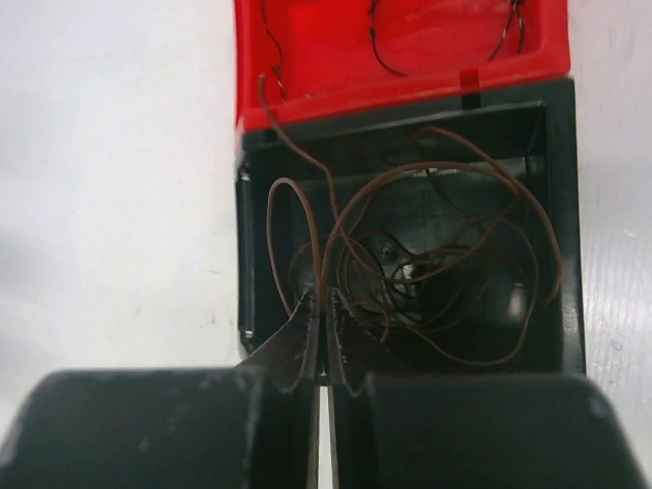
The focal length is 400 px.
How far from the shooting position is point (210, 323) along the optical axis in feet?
0.968

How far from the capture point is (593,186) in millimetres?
203

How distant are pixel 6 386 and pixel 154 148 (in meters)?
0.291

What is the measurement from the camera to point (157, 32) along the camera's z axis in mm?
325

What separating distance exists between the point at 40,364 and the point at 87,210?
156 millimetres

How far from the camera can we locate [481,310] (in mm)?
216

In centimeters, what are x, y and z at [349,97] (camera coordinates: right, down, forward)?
(1.0, -6.7, 17.4)

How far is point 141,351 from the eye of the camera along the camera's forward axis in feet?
1.056

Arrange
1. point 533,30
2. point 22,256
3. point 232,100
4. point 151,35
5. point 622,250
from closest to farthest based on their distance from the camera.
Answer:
point 533,30 → point 622,250 → point 232,100 → point 151,35 → point 22,256

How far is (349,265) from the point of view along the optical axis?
24.8 centimetres

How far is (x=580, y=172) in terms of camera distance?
0.206m

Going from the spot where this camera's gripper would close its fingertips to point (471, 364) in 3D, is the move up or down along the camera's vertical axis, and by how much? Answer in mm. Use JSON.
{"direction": "down", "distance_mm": 44}

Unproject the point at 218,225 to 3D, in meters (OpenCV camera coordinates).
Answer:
(-0.081, -0.018, 0.295)

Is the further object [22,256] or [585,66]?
[22,256]

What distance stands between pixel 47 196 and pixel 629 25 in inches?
18.06

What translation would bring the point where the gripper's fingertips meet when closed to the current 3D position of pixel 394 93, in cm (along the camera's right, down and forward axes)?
(3.0, -8.3, 1.6)

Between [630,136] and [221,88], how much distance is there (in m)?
0.260

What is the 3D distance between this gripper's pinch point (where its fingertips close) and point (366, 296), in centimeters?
9.7

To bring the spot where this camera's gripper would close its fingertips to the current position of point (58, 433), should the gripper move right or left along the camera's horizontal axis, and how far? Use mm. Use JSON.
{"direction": "left", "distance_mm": 20}

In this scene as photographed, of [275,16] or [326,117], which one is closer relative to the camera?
[326,117]

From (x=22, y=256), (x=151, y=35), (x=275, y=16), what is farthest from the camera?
(x=22, y=256)

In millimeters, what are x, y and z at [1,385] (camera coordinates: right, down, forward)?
(-327, 136, 395)

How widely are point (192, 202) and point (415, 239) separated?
0.174 meters

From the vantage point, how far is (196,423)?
0.102 ft

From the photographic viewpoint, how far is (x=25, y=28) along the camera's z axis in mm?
396

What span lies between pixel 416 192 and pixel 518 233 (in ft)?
0.196
